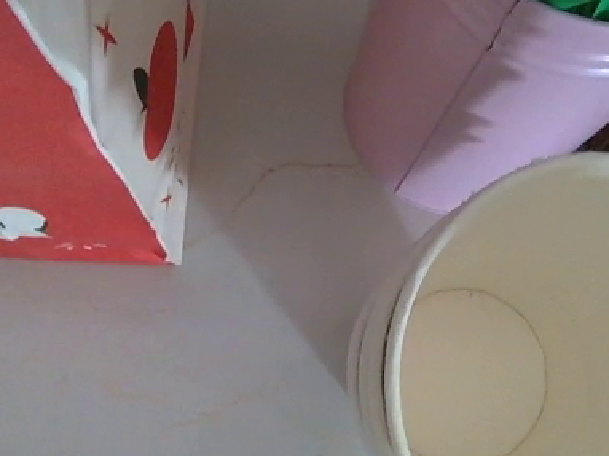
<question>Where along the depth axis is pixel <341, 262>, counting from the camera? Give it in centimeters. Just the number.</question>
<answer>28.3</answer>
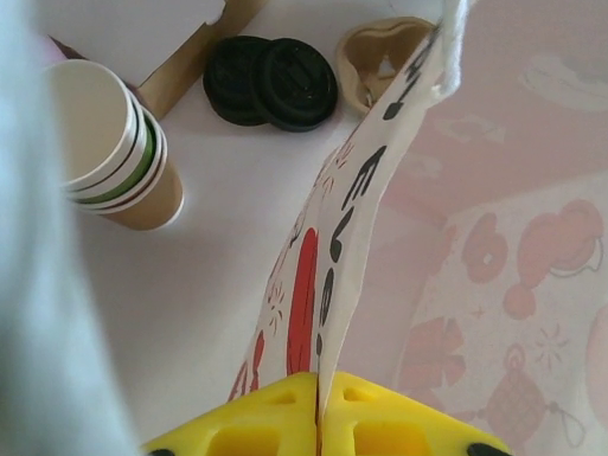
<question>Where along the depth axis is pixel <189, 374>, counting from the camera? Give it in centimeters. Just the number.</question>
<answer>38.6</answer>
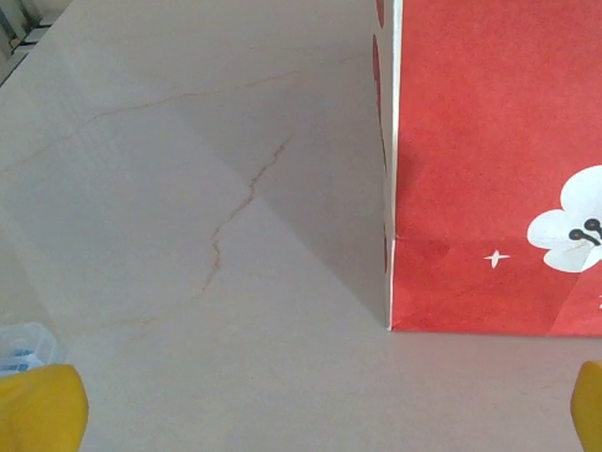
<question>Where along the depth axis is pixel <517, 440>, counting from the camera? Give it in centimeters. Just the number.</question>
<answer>14.9</answer>
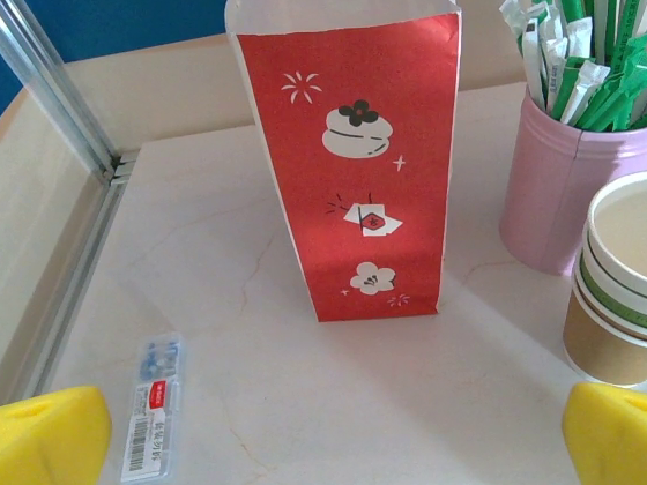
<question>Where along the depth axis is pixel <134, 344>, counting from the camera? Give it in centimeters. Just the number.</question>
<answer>43.4</answer>
